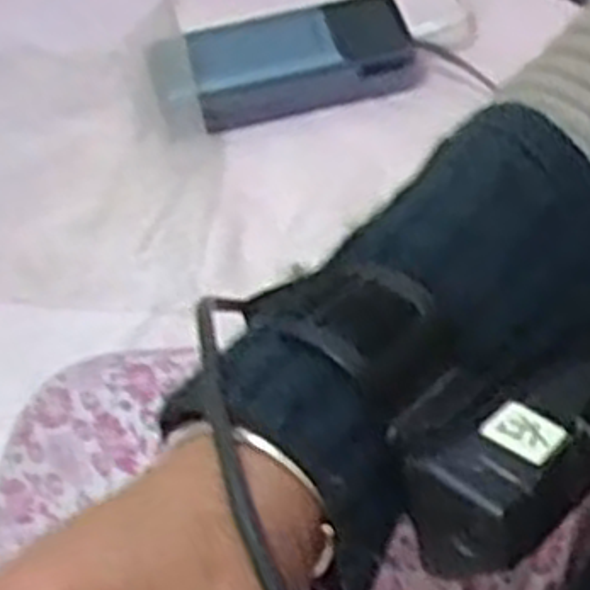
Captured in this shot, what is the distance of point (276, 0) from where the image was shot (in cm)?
85.6

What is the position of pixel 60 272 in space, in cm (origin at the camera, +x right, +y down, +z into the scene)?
(-13.1, -1.2, 69.2)

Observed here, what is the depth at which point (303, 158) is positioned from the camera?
29.40 inches

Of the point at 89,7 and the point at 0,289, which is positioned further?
the point at 89,7

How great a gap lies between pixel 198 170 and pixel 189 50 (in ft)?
0.252

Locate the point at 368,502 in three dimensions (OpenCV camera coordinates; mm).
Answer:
(18, 52, 306)

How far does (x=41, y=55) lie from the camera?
798 mm

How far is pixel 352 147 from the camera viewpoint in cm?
75.6

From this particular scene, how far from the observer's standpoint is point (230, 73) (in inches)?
29.39

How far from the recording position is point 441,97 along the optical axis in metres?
0.769

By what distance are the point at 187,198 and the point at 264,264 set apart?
67 millimetres

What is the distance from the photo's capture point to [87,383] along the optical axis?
506 mm

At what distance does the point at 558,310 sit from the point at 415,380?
0.048m

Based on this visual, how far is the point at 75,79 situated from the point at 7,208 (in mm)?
109

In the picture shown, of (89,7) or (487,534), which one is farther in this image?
(89,7)

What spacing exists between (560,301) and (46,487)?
0.238m

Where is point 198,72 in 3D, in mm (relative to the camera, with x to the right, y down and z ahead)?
(-57, -131, 745)

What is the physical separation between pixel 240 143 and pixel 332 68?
0.238 ft

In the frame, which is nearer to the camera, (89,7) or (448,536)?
(448,536)

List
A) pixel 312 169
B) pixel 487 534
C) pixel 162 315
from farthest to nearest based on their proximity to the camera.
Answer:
pixel 312 169, pixel 162 315, pixel 487 534

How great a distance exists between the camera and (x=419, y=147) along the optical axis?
75.6 cm

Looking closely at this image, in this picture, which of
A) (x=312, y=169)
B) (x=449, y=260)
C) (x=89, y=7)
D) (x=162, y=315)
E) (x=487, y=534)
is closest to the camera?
(x=487, y=534)

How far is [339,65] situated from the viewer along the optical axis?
0.757 metres
